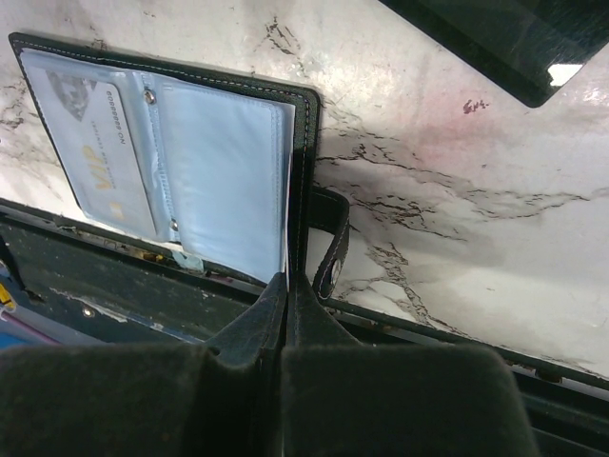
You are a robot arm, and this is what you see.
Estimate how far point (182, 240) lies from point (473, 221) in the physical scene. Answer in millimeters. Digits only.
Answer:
150
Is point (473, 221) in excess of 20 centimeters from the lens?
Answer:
No
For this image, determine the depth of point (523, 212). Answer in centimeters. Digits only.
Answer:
13.1
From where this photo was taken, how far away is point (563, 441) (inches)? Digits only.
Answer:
7.2
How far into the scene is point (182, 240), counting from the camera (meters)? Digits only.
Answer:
0.210
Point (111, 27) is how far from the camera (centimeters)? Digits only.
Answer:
15.6
